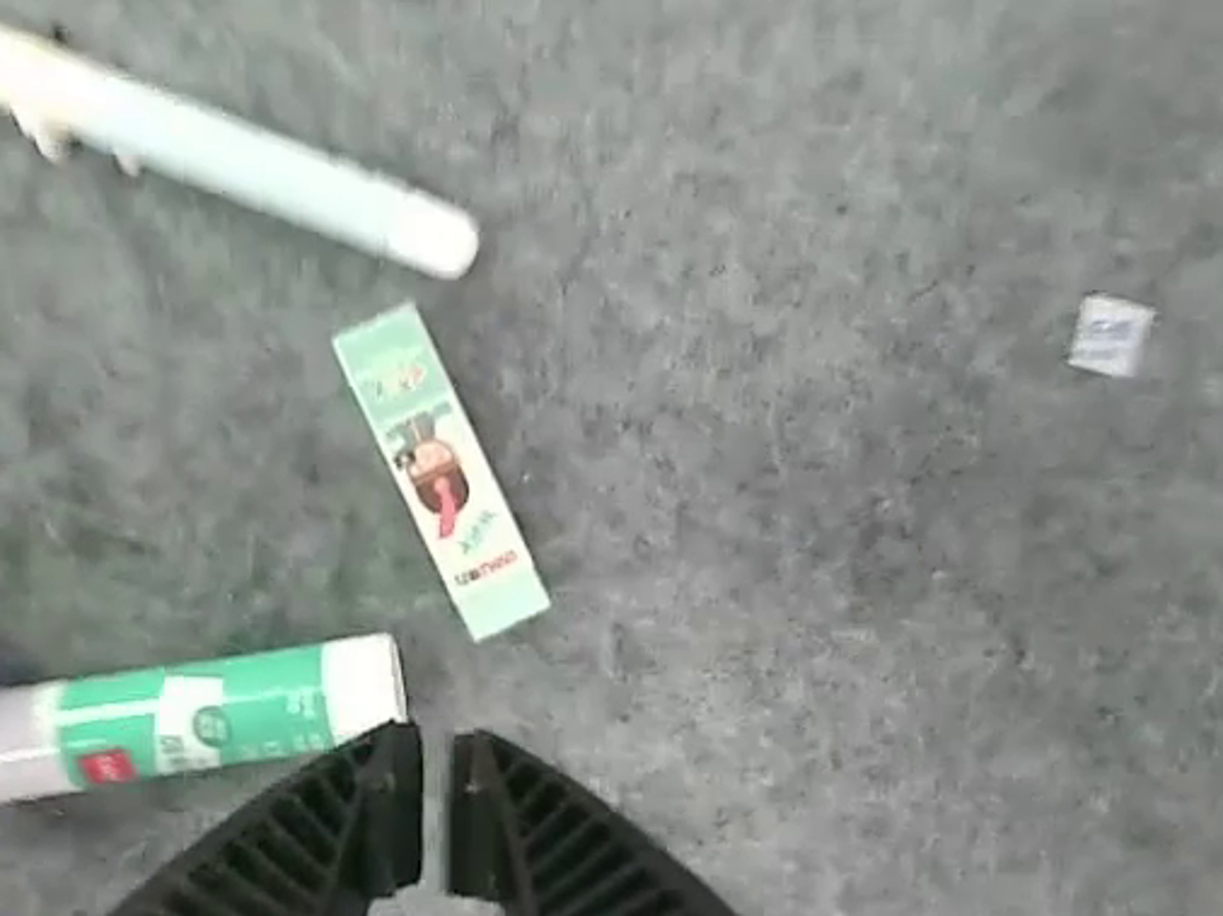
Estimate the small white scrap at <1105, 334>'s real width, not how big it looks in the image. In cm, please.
1.5 cm

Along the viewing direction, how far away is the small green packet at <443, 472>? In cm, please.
19.7 cm

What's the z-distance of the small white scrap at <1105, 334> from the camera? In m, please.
0.214 m

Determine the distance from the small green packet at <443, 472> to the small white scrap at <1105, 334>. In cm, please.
13.3 cm

